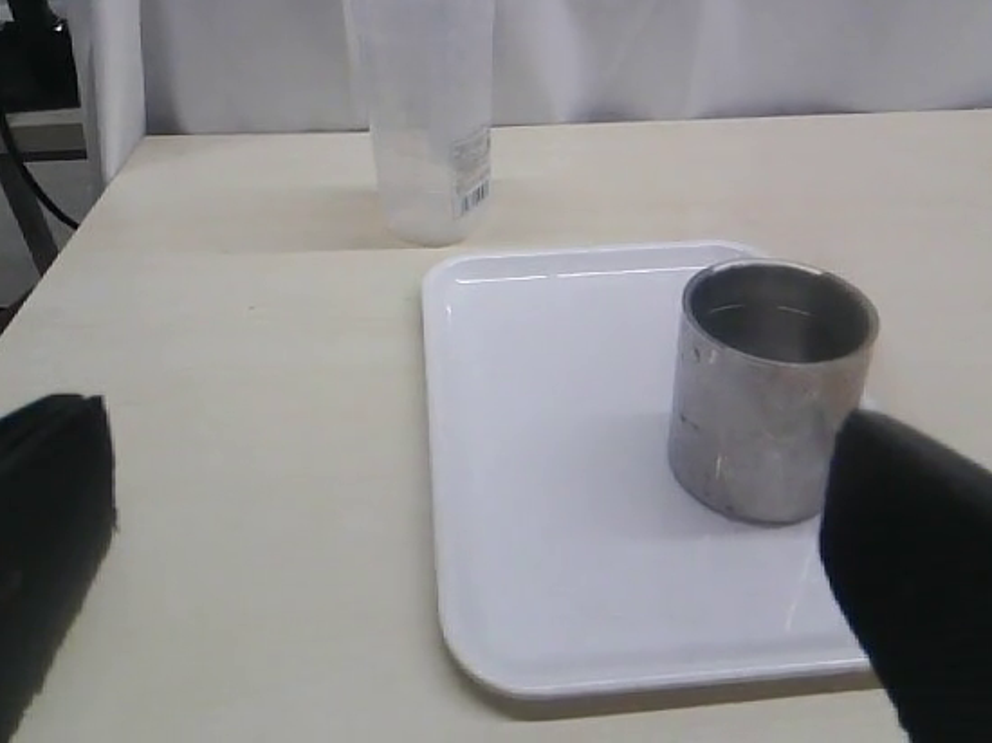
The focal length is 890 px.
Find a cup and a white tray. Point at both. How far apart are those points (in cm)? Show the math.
Cup: pixel (772, 390), depth ≈ 31.9 cm
White tray: pixel (556, 489), depth ≈ 36.3 cm
Gap in the image plane ≈ 8.7 cm
Depth gap = 36.3 − 31.9 = 4.4 cm
Total distance = √(gap in the image plane² + depth gap²) = √(8.7² + 4.4²) = 9.7 cm
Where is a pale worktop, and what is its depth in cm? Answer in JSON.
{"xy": [251, 417], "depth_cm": 40.7}
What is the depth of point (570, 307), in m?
0.472
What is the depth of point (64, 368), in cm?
44.1
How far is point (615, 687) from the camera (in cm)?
28.6
